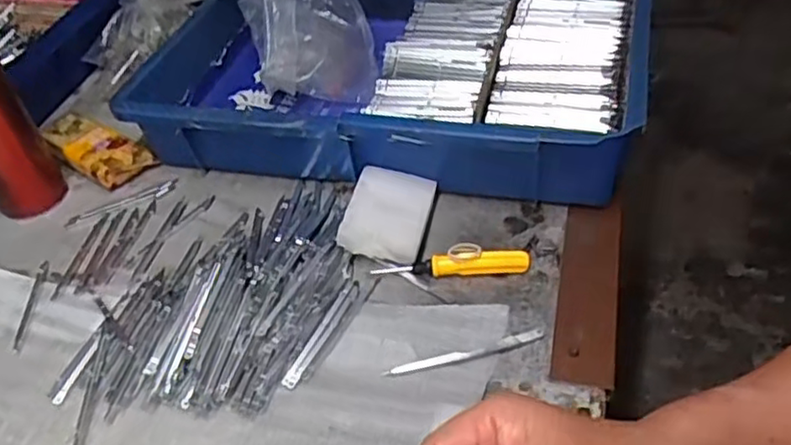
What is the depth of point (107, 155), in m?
0.604
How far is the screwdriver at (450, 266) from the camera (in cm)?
49.2
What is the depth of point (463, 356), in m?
0.439
